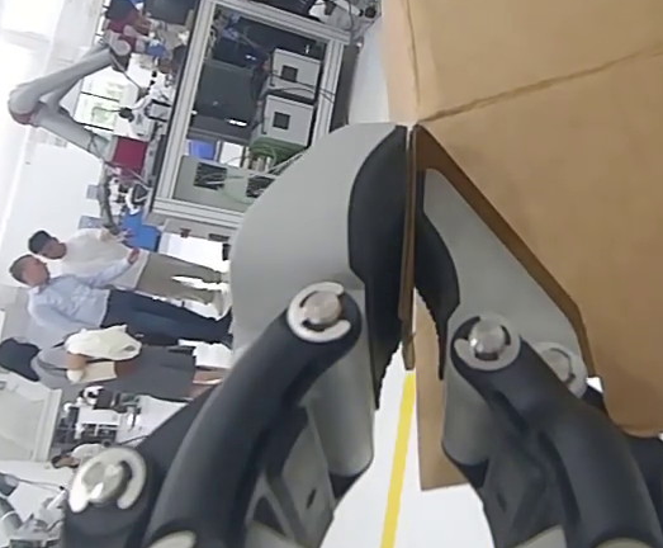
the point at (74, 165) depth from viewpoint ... 736 cm
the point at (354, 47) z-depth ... 335 cm
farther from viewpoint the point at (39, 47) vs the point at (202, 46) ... The point at (39, 47)
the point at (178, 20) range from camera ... 330 cm
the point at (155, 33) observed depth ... 342 cm
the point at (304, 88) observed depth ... 322 cm
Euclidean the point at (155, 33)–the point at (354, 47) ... 114 cm
